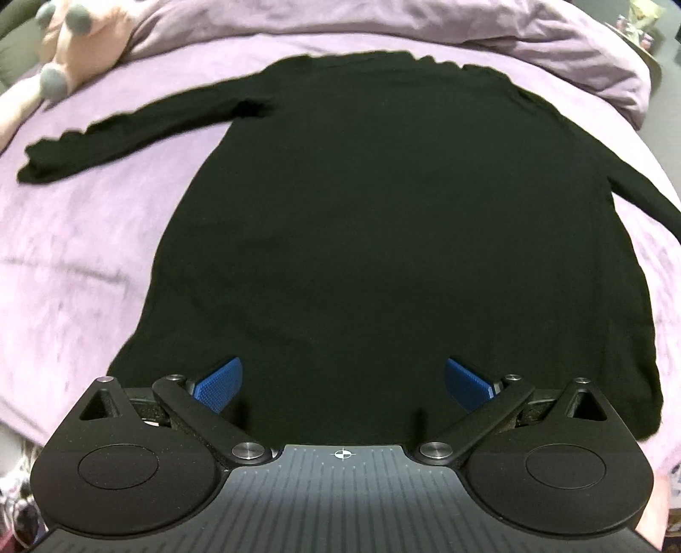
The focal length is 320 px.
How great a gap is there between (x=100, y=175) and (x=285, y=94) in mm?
234

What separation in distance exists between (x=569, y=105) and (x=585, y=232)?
1.139 feet

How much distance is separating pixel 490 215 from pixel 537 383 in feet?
0.452

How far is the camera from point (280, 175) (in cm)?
25.5

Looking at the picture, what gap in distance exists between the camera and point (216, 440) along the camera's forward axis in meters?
0.063

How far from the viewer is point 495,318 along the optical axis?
200 millimetres

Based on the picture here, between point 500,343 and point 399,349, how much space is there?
71mm

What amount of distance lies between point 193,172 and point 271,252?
129 millimetres

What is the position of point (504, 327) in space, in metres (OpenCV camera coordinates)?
(0.111, 0.032, 0.197)

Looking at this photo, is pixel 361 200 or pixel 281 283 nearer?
pixel 281 283

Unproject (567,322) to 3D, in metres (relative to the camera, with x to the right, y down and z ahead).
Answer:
(0.173, 0.032, 0.199)

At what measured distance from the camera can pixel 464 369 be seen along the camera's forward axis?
114 millimetres

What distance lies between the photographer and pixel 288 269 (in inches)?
8.36

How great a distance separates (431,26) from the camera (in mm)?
450

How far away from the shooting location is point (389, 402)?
177 millimetres

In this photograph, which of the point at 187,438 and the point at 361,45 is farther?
the point at 361,45

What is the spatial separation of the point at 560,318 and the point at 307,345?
18.8 cm

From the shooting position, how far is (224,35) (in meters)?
0.475

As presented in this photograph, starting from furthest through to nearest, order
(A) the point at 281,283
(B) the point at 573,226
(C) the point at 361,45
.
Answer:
(C) the point at 361,45
(B) the point at 573,226
(A) the point at 281,283

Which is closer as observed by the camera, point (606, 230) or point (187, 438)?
point (187, 438)

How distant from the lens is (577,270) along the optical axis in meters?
0.217

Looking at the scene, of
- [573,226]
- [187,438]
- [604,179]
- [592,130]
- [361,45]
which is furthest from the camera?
[361,45]

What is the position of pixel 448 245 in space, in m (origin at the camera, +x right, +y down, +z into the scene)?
(0.078, -0.026, 0.223)
